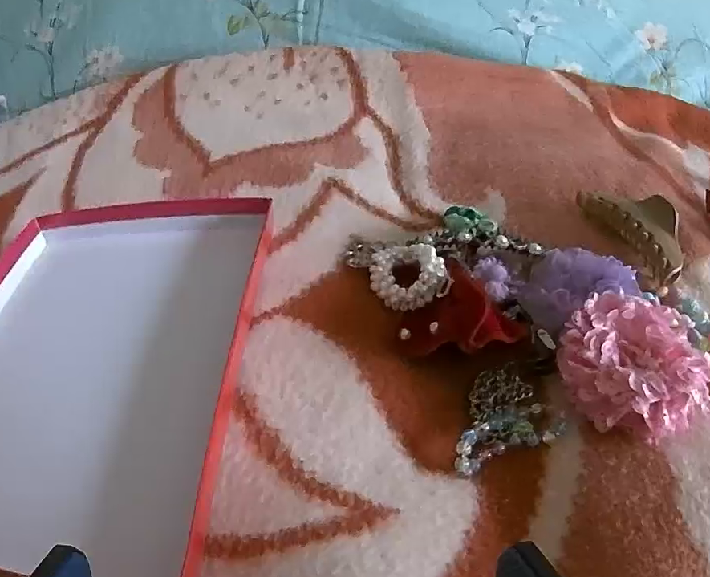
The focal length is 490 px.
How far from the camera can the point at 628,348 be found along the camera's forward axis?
0.251 meters

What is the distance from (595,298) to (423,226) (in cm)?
17.4

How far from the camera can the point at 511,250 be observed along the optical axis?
0.342 meters

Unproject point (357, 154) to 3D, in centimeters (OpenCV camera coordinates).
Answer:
(0.5, -13.1, 47.2)

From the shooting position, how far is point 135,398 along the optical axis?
254 mm

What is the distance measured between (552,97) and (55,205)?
1.839ft

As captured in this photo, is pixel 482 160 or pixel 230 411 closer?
pixel 230 411

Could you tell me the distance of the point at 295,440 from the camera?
0.798 feet

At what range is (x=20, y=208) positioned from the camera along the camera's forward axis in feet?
1.347

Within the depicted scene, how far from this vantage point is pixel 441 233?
1.242ft

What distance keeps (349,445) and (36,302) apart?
258mm

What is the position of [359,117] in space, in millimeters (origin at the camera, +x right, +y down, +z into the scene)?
(9, -184, 510)

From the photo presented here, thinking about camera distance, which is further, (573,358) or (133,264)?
(133,264)

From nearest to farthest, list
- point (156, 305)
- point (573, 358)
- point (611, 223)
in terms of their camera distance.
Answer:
1. point (573, 358)
2. point (156, 305)
3. point (611, 223)

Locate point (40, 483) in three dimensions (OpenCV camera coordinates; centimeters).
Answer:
(-16.3, 9.4, 20.5)

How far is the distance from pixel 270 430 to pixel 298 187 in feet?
0.798

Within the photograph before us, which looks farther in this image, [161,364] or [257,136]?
[257,136]

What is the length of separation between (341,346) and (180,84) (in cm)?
38.4

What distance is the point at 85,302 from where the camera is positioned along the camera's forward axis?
31.8 cm

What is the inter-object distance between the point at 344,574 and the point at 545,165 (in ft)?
1.376

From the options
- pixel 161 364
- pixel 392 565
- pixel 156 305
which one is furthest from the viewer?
pixel 156 305

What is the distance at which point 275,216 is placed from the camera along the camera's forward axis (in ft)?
1.306

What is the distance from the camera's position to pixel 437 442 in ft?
0.841
